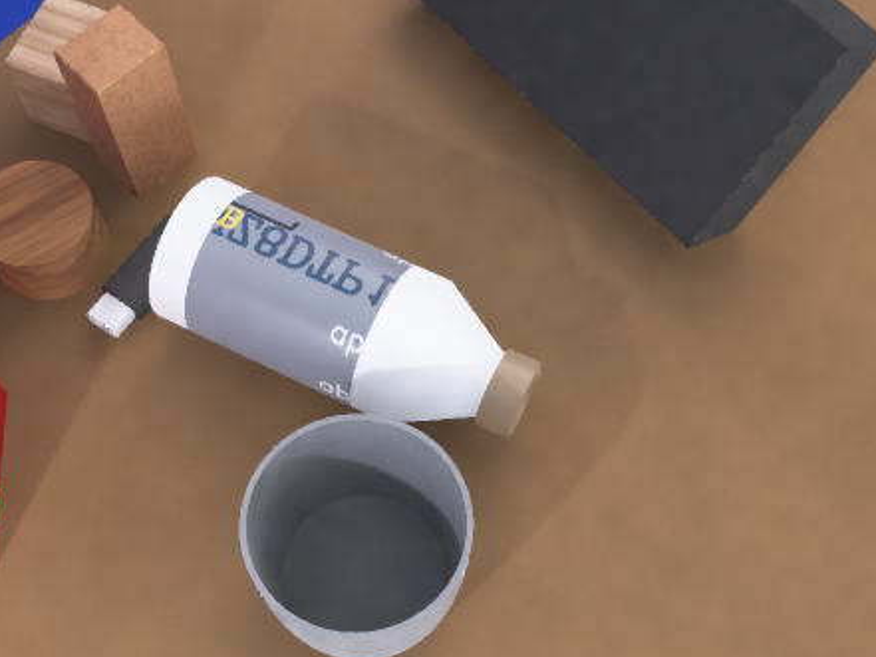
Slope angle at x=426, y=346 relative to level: 33 degrees
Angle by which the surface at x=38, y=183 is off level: 0 degrees
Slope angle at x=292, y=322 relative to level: 41 degrees
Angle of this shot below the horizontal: 64 degrees
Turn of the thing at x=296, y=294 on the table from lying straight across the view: 26 degrees
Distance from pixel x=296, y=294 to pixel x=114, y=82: 4.1 inches
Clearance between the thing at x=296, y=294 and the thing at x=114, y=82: 1.5 inches
